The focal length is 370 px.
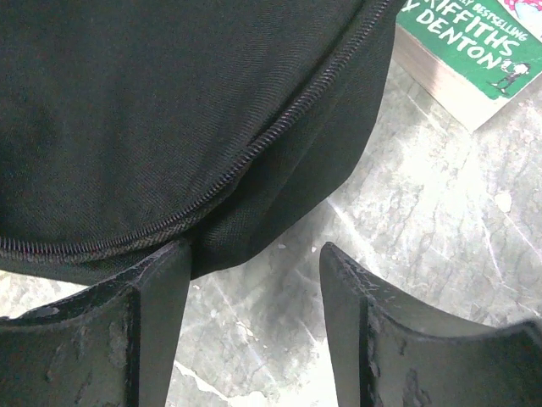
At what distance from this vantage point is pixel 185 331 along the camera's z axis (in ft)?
0.648

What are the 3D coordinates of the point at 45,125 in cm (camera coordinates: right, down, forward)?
(-10.6, -3.7, 17.1)

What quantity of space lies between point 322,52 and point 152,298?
0.310ft

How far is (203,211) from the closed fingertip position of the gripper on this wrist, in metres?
0.027

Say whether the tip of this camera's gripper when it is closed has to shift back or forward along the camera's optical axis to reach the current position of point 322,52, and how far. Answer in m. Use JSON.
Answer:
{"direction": "back", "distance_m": 0.026}

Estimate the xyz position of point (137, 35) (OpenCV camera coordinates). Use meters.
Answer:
(-0.070, -0.088, 0.191)

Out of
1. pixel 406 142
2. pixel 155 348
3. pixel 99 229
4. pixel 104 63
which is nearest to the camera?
pixel 155 348

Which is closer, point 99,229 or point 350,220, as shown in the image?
point 99,229

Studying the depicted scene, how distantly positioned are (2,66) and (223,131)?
131mm

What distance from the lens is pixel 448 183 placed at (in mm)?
205

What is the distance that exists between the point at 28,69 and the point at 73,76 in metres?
0.024

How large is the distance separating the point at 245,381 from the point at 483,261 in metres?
0.143

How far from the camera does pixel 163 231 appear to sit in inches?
5.53

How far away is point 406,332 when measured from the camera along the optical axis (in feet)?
0.198

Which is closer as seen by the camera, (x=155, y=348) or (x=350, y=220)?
(x=155, y=348)

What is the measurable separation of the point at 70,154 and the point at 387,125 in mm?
166

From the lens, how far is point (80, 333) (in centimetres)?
6.3

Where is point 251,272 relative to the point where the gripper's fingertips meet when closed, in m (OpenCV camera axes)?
(-0.004, 0.020, 0.052)

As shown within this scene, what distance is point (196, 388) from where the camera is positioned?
19.2cm

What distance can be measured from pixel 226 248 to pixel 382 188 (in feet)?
0.334

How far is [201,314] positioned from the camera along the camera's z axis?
19.9cm

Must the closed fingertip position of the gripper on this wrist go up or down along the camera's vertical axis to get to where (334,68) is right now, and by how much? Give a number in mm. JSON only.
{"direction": "up", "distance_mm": 64}

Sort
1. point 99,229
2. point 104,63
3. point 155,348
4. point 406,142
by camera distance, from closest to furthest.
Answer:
1. point 155,348
2. point 99,229
3. point 104,63
4. point 406,142

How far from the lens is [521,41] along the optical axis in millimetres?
186

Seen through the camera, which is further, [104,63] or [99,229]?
[104,63]

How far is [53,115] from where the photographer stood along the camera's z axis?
0.175 metres

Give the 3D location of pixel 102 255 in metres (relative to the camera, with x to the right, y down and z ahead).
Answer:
(-0.066, 0.020, 0.142)
